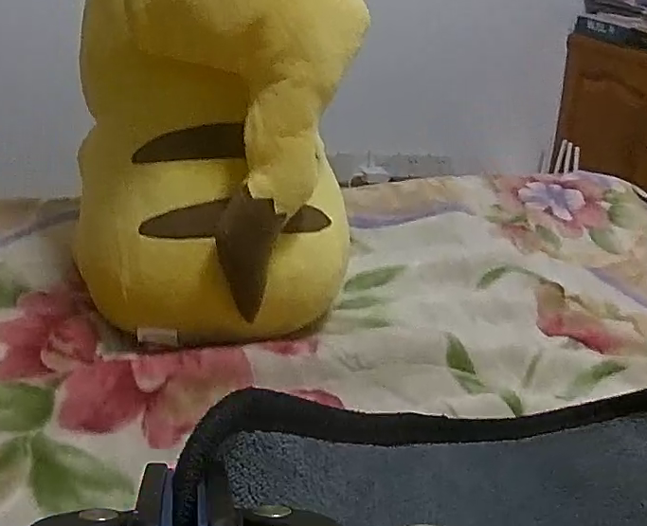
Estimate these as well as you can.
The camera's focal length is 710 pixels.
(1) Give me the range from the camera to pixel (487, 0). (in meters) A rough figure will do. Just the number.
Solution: 1.72
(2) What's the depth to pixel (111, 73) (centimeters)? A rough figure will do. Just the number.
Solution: 54
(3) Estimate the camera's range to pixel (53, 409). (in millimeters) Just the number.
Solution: 458
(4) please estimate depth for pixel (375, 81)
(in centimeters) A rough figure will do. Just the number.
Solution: 171
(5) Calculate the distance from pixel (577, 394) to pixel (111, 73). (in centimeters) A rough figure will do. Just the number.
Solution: 47
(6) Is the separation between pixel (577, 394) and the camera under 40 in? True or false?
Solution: True
